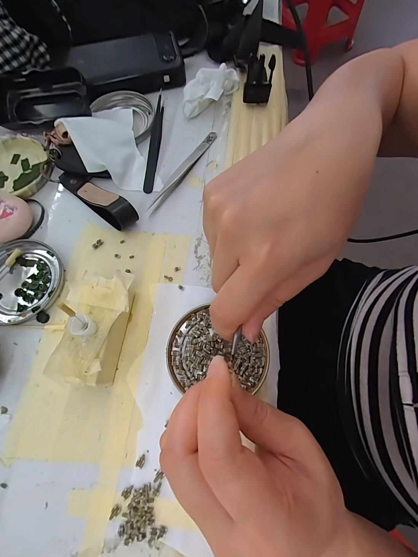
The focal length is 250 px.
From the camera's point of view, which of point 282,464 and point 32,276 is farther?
point 32,276

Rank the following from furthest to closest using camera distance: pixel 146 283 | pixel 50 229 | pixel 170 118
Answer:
pixel 170 118
pixel 50 229
pixel 146 283

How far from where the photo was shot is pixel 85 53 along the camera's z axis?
1.004ft

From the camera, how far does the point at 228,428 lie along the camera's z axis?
0.103 m

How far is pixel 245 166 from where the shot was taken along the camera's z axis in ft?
0.467

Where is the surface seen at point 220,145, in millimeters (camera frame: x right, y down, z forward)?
(14, -150, 285)

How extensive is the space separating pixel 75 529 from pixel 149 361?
11.8cm

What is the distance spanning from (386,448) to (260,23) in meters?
0.501

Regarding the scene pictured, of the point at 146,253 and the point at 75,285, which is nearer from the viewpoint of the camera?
the point at 75,285

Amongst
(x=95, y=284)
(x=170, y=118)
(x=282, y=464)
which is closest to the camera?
(x=282, y=464)

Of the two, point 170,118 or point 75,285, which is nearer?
point 75,285

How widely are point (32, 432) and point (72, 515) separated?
65mm

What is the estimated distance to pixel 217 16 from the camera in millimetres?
328

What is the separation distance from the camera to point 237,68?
310mm

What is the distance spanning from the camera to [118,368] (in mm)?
208

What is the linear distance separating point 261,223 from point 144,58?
316 millimetres

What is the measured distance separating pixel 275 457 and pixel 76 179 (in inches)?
11.58

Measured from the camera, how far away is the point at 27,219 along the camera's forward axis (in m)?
0.252

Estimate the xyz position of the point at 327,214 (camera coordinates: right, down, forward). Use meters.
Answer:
(0.054, -0.029, 0.115)

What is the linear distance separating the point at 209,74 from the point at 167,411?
1.186ft

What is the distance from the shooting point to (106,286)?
19.7 cm

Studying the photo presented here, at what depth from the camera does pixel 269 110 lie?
292 mm

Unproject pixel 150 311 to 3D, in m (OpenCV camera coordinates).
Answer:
(-0.052, 0.029, 0.222)
